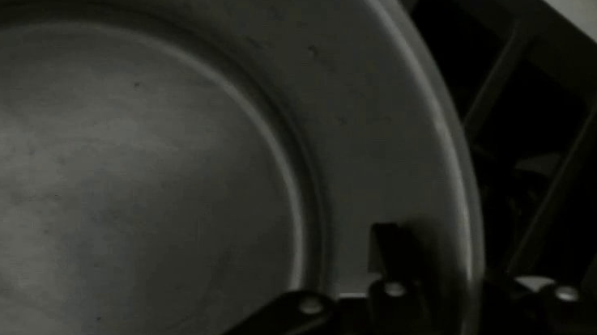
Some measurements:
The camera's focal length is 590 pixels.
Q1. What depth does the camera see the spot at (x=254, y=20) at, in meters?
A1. 0.168 m

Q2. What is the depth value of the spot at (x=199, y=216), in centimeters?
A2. 20.4 cm

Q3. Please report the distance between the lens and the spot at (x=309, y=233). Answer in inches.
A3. 8.2 in

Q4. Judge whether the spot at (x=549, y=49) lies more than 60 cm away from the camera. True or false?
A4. false

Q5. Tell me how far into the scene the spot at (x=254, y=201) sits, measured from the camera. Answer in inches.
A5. 8.2 in

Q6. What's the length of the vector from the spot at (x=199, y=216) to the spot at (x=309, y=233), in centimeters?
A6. 3.8 cm

